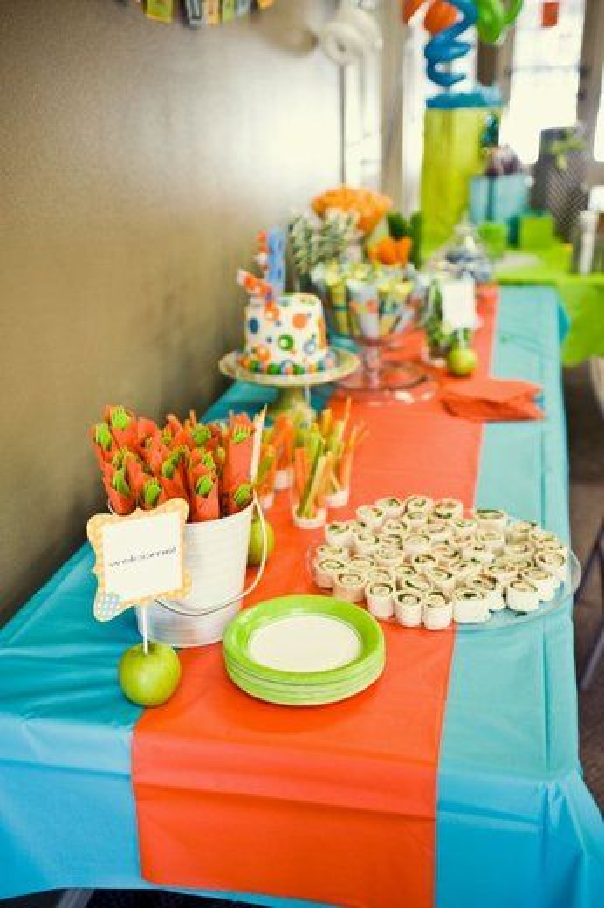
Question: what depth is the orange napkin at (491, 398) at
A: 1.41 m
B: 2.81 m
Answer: B

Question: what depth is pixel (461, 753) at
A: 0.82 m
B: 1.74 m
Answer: B

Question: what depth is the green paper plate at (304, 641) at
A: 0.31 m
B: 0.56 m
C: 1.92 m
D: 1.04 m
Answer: C

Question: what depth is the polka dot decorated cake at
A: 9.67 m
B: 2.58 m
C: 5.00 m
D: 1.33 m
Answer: B

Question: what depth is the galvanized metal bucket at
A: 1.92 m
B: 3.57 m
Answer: A

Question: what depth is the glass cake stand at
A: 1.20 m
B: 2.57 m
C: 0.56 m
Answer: B

